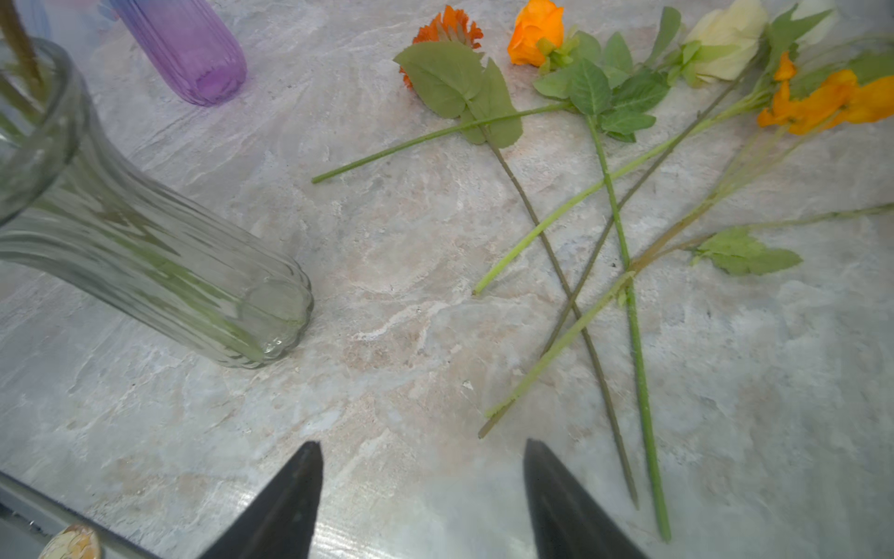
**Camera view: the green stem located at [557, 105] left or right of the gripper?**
Right for the green stem located at [557, 105].

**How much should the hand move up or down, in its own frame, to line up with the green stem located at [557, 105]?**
Go 3.7 inches up.

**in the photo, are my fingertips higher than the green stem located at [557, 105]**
No.

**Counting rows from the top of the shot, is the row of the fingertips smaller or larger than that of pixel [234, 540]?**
The row number is smaller for the fingertips.

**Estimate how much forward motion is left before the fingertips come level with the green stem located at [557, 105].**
Approximately 13.9 inches.

